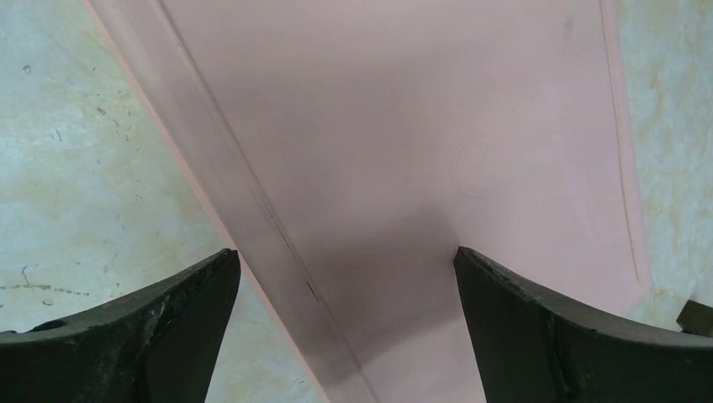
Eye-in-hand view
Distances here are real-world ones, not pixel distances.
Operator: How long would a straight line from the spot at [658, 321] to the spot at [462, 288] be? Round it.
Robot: Roughly 39 centimeters.
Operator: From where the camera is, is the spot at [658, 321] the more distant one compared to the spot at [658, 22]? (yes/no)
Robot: Yes.
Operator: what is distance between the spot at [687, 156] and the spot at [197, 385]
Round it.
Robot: Roughly 46 centimeters.
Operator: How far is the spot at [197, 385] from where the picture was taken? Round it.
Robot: Roughly 11 centimeters.
